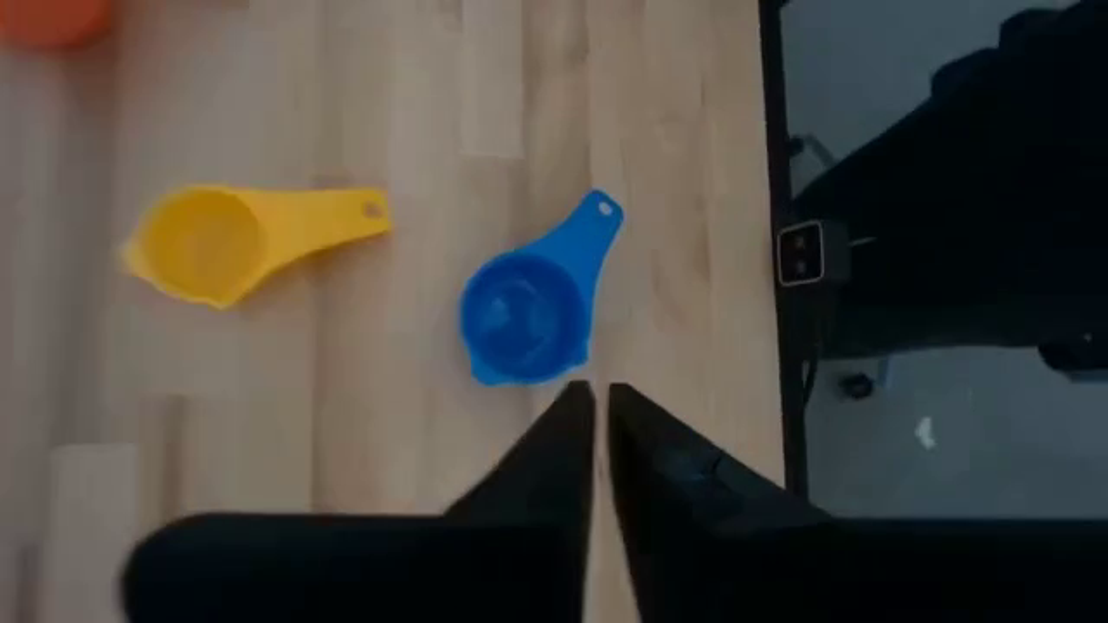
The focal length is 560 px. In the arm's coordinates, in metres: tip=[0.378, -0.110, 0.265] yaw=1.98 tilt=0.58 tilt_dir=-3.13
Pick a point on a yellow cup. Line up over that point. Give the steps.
Yellow cup: at (234, 239)
Going straight down, the gripper lands at: (472, 416)
Error right in the picture ~ -0.146 m
Error up in the picture ~ 0.104 m
Picture right, in the arm's axes = (cos(yaw), sin(yaw)) = (cos(1.98), sin(1.98)) = (-0.398, 0.917)
Picture up, in the arm's axes = (-sin(yaw), cos(yaw)) = (-0.917, -0.398)
Move = error right * picture right + error up * picture up = -0.146 * (-0.398, 0.917) + 0.104 * (-0.917, -0.398) = (-0.037, -0.175) m
Target = tip + move = (0.378, -0.110) + (-0.037, -0.175) = (0.341, -0.285) m
Length of the move = sqrt((-0.037)**2 + (-0.175)**2) = 0.179 m
Lined up before the move (within 0.02 m)? 0.179 >= 0.02, so no
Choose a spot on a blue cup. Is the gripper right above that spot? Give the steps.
Blue cup: at (523, 315)
Going straight down, the gripper lands at: (472, 416)
Error right in the picture ~ 0.031 m
Error up in the picture ~ 0.067 m
Picture right, in the arm's axes = (cos(yaw), sin(yaw)) = (cos(1.98), sin(1.98)) = (-0.398, 0.917)
Picture up, in the arm's axes = (-sin(yaw), cos(yaw)) = (-0.917, -0.398)
Move = error right * picture right + error up * picture up = 0.031 * (-0.398, 0.917) + 0.067 * (-0.917, -0.398) = (-0.074, 0.002) m
Target = tip + move = (0.378, -0.110) + (-0.074, 0.002) = (0.304, -0.108) m
Length of the move = sqrt((-0.074)**2 + 0.002**2) = 0.074 m
Lined up (within 0.02 m)? 0.074 >= 0.02, so no
